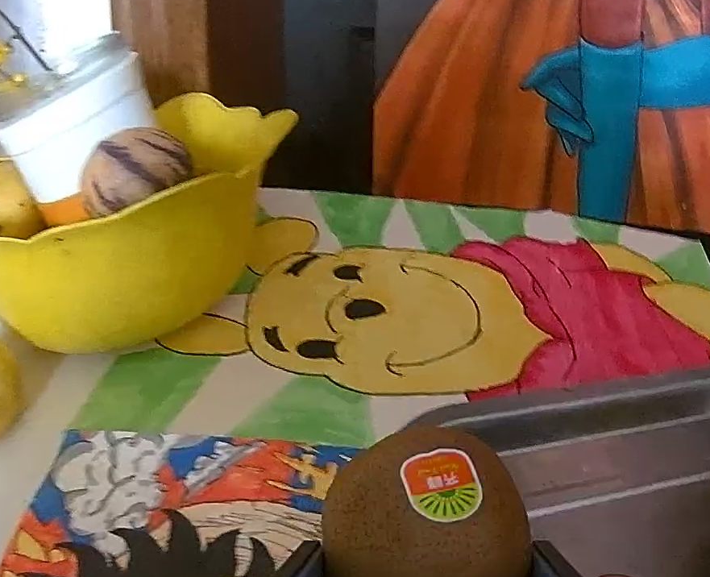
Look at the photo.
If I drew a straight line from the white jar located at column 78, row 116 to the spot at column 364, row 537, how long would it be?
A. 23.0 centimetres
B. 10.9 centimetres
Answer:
A
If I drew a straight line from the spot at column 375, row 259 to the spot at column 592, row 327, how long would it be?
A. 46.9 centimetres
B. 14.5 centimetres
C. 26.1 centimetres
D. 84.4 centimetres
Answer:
B
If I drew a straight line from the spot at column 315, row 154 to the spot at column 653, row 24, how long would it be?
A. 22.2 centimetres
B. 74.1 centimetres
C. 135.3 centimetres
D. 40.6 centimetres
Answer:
D
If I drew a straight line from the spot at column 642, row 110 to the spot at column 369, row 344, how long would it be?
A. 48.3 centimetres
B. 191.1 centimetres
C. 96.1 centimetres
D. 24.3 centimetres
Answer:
A
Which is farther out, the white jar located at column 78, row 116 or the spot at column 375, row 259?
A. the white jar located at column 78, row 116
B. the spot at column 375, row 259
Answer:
B
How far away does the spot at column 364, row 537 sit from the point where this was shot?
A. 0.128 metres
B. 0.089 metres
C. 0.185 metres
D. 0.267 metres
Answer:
A
